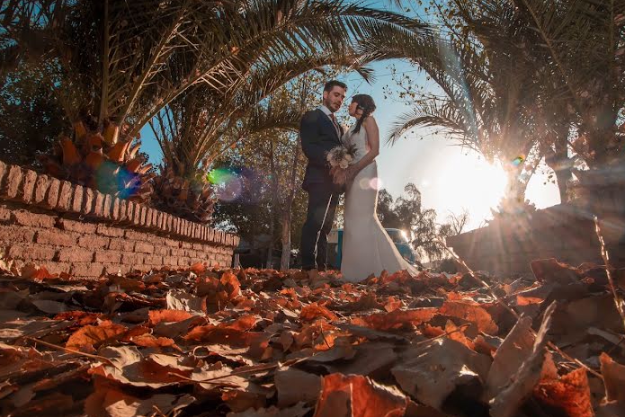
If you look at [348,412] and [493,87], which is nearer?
[348,412]

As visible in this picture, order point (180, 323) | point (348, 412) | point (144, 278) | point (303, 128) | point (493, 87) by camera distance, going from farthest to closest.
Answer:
point (493, 87) > point (303, 128) > point (144, 278) > point (180, 323) > point (348, 412)

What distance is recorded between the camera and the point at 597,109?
15.0 ft

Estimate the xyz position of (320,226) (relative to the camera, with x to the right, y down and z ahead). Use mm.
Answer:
(99, 199, 4763)

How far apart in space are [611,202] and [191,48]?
422 centimetres

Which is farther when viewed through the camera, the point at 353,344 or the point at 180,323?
the point at 180,323

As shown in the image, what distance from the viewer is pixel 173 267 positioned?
15.8 ft

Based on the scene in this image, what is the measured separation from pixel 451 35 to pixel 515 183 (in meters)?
3.38

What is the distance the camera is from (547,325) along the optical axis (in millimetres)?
548

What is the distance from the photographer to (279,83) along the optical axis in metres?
6.06

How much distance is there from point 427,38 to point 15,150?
48.8ft

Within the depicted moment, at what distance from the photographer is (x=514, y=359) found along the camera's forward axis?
1.92ft

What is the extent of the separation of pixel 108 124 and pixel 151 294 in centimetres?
299

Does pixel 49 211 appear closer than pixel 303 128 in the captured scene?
Yes

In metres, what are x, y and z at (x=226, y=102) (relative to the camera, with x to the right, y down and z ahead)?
(-1.12, -1.40, 5.74)

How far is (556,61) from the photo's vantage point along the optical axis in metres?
4.28

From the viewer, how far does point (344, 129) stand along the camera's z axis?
5.14 m

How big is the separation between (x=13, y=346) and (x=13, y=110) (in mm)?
16224

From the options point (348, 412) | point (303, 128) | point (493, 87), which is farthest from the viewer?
point (493, 87)

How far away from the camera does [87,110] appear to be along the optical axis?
14.2ft

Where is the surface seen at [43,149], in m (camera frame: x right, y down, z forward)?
(-8.64, -1.92, 14.66)

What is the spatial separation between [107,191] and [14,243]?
1643 millimetres

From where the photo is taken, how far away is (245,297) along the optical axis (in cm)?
178
